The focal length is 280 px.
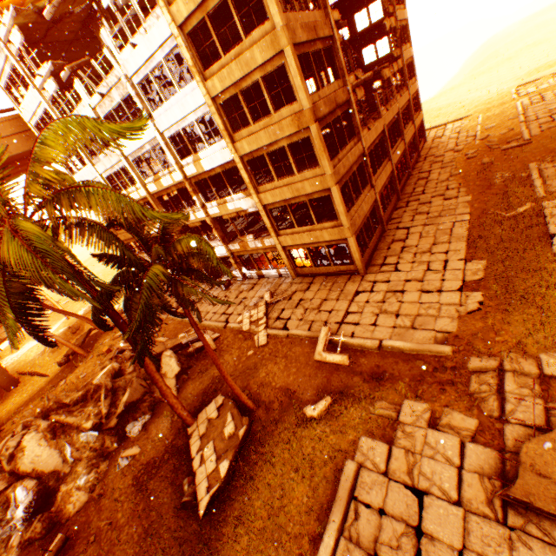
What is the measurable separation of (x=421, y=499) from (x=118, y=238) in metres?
10.4

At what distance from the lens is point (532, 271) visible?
38.2 feet

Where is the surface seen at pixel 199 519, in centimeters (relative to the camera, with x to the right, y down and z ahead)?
(-272, 838, 963)

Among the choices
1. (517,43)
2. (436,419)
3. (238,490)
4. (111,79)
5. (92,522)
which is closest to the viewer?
(436,419)

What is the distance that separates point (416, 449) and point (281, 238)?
516 inches

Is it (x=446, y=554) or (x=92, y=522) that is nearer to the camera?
(x=446, y=554)

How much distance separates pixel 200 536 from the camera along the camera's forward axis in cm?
925

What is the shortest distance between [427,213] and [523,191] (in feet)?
16.4

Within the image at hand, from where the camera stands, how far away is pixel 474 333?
1057 centimetres

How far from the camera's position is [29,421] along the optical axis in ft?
52.9

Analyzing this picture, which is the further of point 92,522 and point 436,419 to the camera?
point 92,522

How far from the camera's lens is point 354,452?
8.51m

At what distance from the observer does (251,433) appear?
1101 cm

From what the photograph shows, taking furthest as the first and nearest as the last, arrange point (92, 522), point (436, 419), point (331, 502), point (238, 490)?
point (92, 522), point (238, 490), point (436, 419), point (331, 502)

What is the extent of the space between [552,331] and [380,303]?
641 centimetres

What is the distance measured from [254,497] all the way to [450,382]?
24.6ft

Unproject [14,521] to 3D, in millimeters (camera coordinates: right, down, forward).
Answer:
(-10833, 10012, 11422)

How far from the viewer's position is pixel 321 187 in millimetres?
14344

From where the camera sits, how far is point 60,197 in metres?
7.23

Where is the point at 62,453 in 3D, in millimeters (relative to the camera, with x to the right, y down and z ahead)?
(-10290, 8378, 13305)

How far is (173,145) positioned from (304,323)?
45.5ft

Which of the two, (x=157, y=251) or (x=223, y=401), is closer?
(x=157, y=251)

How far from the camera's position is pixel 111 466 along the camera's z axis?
12.5m
